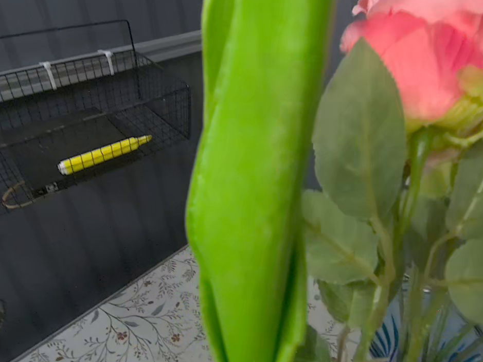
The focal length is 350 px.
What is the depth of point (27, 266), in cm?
57.3
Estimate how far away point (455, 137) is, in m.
0.135
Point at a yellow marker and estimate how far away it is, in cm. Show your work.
Location: (94, 157)
Endpoints: (58, 170), (151, 136)
Span in pixels = sqrt((151 - 58)**2 + (170 - 136)**2) = 99 px
True span ~ 12.3 cm
Distance from the camera = focal length * true span / span in pixels = 350 * 12.3 / 99 = 43.5 cm
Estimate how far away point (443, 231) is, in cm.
15.4
